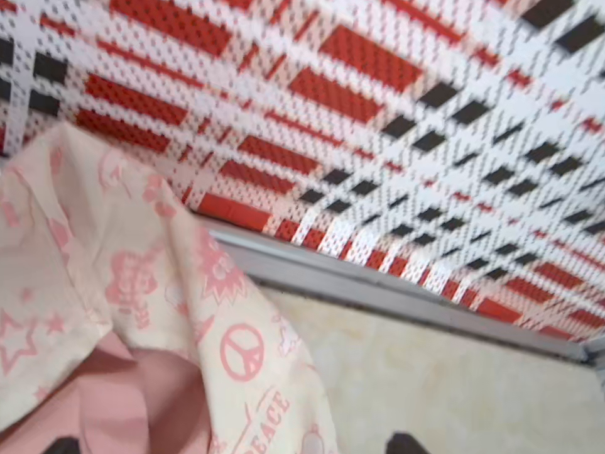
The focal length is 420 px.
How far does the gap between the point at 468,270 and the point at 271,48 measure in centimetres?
35.6

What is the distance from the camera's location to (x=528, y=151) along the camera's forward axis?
351 millimetres

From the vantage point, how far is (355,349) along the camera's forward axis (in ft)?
1.262

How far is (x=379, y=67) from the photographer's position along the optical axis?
270 millimetres

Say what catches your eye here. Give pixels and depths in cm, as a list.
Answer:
- hood (144, 263): 24.7 cm

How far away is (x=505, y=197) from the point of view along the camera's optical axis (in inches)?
15.90

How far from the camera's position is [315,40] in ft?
0.815

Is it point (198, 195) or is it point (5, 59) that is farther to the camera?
point (198, 195)

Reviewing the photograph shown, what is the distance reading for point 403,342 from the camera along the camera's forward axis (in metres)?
0.425

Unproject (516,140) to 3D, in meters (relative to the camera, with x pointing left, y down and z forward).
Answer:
(-0.151, -0.059, 0.338)

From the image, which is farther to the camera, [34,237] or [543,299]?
[543,299]

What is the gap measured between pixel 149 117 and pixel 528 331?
53.9cm

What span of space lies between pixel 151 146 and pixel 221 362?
0.544 feet

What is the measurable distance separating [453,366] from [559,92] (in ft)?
0.851

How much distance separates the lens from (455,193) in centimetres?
39.6

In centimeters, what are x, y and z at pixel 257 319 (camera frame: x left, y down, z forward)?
(2.9, 5.2, 25.8)

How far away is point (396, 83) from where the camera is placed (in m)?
0.282

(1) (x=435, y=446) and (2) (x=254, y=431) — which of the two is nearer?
(2) (x=254, y=431)
